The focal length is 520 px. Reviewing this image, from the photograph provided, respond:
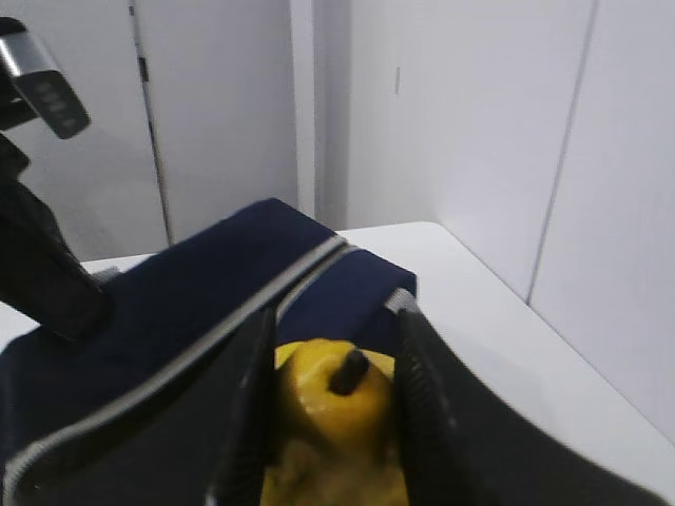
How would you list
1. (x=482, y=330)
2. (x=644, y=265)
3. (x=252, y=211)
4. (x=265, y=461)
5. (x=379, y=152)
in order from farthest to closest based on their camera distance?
1. (x=379, y=152)
2. (x=482, y=330)
3. (x=644, y=265)
4. (x=252, y=211)
5. (x=265, y=461)

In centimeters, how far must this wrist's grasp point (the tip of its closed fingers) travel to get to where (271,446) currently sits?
2.8

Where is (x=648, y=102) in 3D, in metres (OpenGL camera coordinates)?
(0.249, 0.106, -0.422)

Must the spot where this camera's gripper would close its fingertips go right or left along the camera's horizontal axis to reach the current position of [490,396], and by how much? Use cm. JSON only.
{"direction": "right", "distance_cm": 2.5}

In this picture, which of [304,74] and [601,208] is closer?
[601,208]

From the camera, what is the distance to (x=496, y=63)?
0.594 metres

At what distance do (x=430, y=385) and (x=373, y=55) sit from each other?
858 mm

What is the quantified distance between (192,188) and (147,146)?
130 mm

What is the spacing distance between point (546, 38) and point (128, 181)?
0.819m

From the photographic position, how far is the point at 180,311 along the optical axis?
258 mm

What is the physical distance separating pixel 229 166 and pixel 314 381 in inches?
41.94

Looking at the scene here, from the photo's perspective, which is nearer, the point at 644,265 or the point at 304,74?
the point at 644,265

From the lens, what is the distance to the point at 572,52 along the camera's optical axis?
488mm

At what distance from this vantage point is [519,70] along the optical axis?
0.560 metres

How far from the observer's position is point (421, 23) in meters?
0.727

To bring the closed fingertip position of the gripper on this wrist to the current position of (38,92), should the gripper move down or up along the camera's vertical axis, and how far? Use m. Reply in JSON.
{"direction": "up", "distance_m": 0.099}

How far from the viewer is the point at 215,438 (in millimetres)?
70

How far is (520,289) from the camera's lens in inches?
25.41

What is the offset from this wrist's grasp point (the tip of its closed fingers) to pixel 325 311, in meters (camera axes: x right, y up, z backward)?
(-0.007, -0.016, -0.154)

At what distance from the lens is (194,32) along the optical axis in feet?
3.166

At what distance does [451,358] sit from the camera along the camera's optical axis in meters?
0.093

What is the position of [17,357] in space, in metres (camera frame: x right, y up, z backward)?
(-0.141, -0.055, -0.228)

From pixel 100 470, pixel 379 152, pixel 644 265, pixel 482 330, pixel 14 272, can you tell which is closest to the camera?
pixel 100 470

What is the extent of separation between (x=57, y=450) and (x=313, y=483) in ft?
0.487

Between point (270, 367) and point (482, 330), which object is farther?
point (482, 330)

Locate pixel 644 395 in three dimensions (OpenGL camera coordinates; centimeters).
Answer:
(28.7, -15.3, -49.0)

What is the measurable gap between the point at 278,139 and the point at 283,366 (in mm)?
1077
